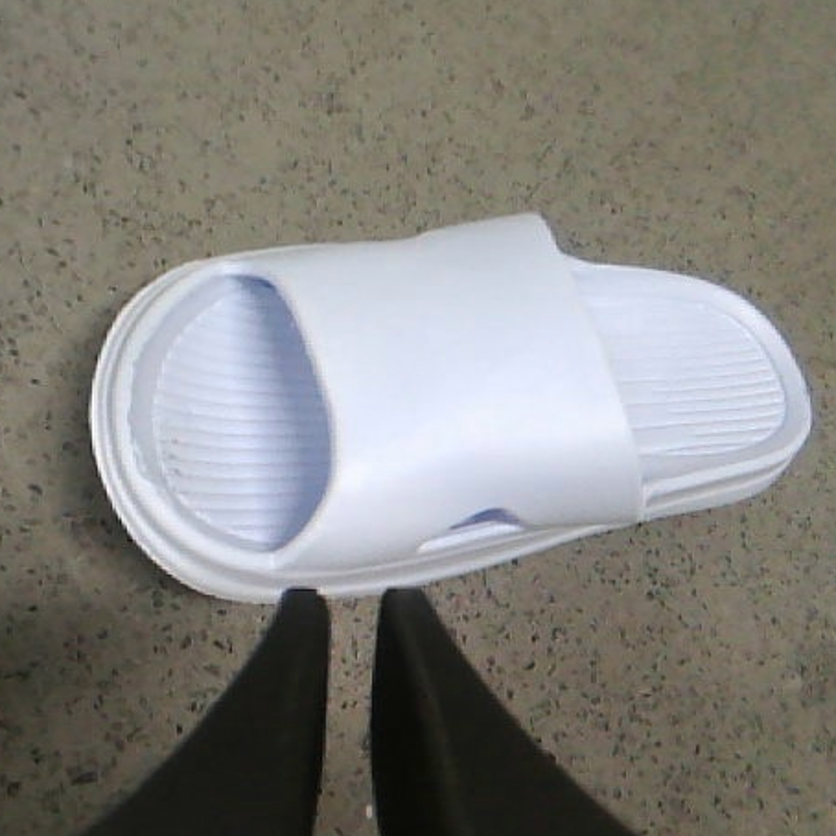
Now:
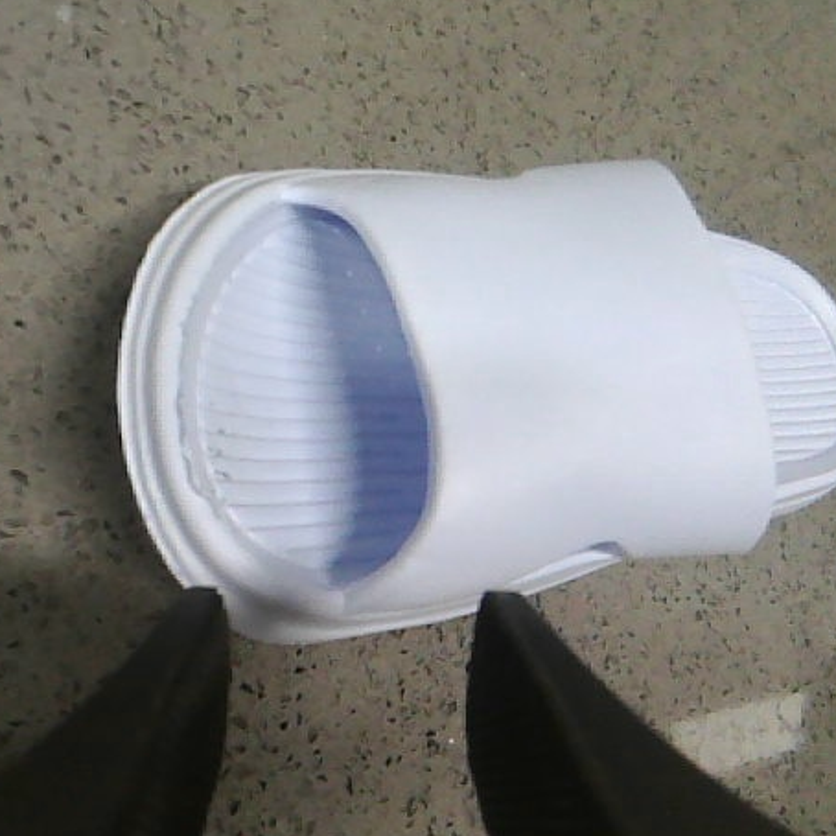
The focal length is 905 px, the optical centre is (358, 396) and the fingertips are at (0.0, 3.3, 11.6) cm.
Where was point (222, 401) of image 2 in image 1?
[176, 420]
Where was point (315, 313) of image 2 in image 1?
[262, 357]
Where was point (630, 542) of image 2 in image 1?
[518, 509]
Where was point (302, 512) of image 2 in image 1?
[249, 501]
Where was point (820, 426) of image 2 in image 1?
[752, 423]
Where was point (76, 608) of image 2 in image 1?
[79, 582]
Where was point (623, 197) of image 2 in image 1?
[494, 241]
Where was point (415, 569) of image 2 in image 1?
[324, 535]
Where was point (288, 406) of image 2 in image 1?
[236, 424]
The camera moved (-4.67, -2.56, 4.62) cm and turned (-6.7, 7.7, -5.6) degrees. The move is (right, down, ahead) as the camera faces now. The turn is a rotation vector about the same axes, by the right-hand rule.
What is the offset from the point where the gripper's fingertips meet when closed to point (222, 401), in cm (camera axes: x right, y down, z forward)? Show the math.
In image 1: (176, 420)
Lens distortion: small
With the camera's turn undone = (176, 420) rotated by (6.7, -7.7, 5.6) degrees = (48, 288)
Parallax in x = 48 − 222 = -174 px
Pixels from centre = 48 − 358 = -310 px
Depth = (focal length × move right − pixels from centre × move ahead) / parallax = (905 × (-4.67) − (-310) × 4.62) / (-174) = (-4226.35 − (-1432.2)) / (-174) = -2794.15 / (-174) = 16.1 cm
Right of the camera = (x − centre x) × depth / focal length = (222 − 358) × 16.1 / 905 = -2.4 cm
Down from the camera = (y − centre y) × depth / focal length = (401 − 396) × 16.1 / 905 = 0.1 cm
Offset = (right, down, depth) − fingertips = (-2.4, 0.1, 16.1) − (0.0, 3.3, 11.6) = (-2.4, -3.2, 4.5) cm
Between the fingers? no
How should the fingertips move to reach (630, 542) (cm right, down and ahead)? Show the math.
In image 1: (518, 509)
Lens distortion: small
With the camera's turn undone = (518, 509) rotated by (6.7, -7.7, 5.6) degrees = (388, 411)
Parallax in x = 388 − 630 = -242 px
Pixels from centre = 388 − 358 = 30 px
Depth = (focal length × move right − pixels from centre × move ahead) / parallax = (905 × (-4.67) − 30 × 4.62) / (-242) = (-4226.35 − 138.6) / (-242) = -4364.95 / (-242) = 18.0 cm
Right of the camera = (x − centre x) × depth / focal length = (630 − 358) × 18.0 / 905 = 5.4 cm
Down from the camera = (y − centre y) × depth / focal length = (542 − 396) × 18.0 / 905 = 2.9 cm
Offset = (right, down, depth) − fingertips = (5.4, 2.9, 18.0) − (0.0, 3.3, 11.6) = (5.4, -0.4, 6.4) cm
Between the fingers? no
